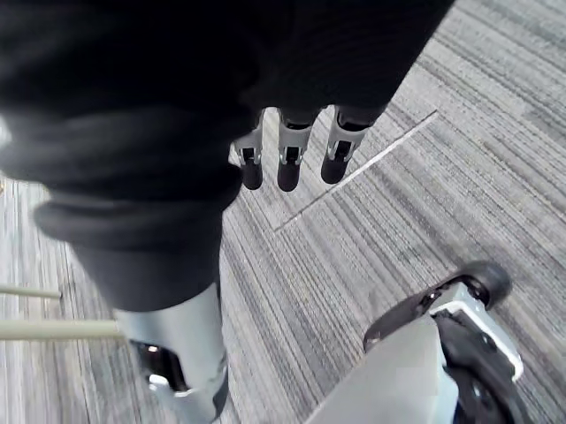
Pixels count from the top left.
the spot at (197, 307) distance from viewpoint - 69 millimetres.
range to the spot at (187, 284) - 64 millimetres.
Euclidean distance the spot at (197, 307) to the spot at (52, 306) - 1033 millimetres.
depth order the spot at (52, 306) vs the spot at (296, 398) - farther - The spot at (52, 306).
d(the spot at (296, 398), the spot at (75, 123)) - 466 millimetres.
